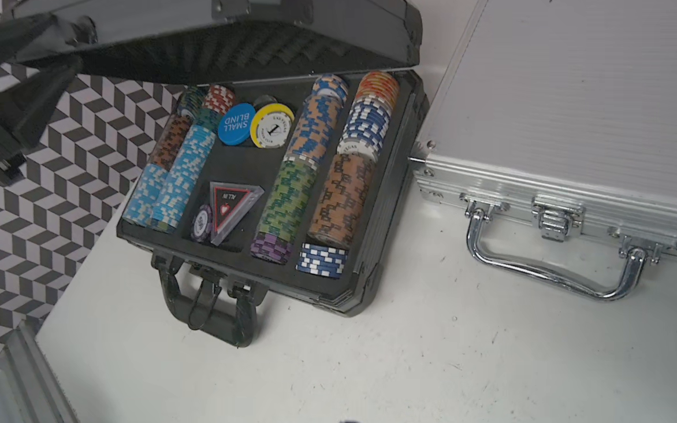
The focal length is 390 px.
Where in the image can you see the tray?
[245,171]

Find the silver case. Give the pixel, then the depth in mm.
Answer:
[636,72], 278 mm

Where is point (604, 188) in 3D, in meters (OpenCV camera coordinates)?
(0.146, -0.012, 0.255)

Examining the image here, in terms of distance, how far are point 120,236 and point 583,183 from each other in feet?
1.310

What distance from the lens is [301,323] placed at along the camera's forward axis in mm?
346

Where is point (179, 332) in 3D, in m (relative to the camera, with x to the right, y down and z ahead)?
(-0.169, 0.120, 0.384)

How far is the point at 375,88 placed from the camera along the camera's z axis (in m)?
0.331

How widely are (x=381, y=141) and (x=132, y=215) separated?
0.267m

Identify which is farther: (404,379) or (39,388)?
(39,388)

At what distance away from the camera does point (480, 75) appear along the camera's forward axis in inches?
12.48

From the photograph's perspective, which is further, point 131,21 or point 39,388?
point 39,388

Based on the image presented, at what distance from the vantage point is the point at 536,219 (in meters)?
0.303

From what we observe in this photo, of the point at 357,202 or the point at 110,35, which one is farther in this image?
the point at 357,202

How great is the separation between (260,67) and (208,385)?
0.296m

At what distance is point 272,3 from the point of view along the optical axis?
7.63 inches

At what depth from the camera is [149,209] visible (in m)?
0.390

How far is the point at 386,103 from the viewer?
1.072 feet

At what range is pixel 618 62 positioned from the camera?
0.285 meters

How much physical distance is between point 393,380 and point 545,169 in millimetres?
169
